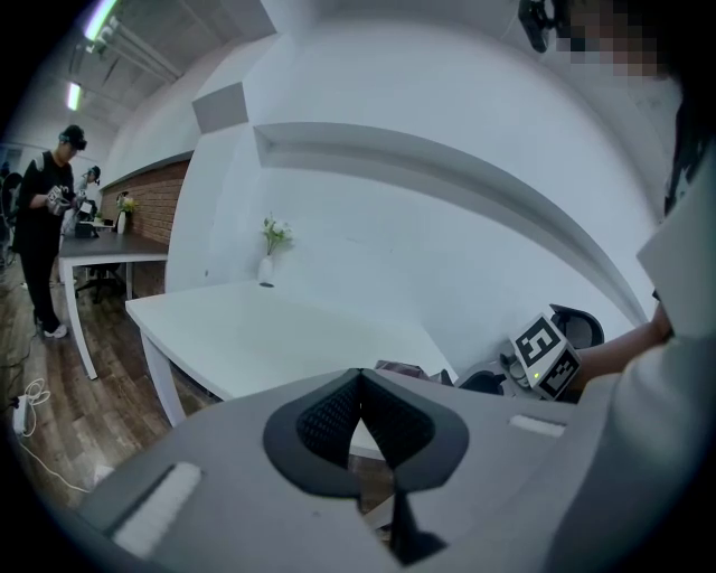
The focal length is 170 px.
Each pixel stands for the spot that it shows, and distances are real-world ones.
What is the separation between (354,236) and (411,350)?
1.639 ft

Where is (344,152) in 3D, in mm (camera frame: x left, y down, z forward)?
(64, -617, 664)

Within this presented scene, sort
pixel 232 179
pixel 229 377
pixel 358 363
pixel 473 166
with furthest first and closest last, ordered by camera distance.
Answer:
pixel 232 179
pixel 473 166
pixel 358 363
pixel 229 377

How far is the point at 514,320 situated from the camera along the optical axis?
66.0 centimetres

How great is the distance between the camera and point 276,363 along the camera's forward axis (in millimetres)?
264

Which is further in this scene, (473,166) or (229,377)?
(473,166)

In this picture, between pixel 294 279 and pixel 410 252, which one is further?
pixel 294 279

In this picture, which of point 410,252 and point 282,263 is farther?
point 282,263

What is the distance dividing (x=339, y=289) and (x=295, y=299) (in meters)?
0.19

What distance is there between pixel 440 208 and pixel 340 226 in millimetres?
440

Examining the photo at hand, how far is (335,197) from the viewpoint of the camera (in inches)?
27.39

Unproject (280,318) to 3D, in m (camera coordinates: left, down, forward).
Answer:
(0.216, 0.092, 0.442)

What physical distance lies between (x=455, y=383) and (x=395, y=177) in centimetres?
76.1

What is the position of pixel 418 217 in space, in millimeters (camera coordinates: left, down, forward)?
(-259, -288, 665)

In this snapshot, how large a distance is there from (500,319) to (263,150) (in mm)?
1476

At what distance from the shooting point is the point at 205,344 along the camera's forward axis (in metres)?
0.23

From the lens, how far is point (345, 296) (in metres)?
0.74

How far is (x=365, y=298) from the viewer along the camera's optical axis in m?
0.73

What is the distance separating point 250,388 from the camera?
0.19 m

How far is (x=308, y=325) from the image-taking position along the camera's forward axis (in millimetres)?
457

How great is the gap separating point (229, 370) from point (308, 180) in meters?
0.80

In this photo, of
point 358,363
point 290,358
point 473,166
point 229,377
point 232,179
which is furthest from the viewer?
point 232,179

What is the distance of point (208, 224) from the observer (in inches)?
22.78
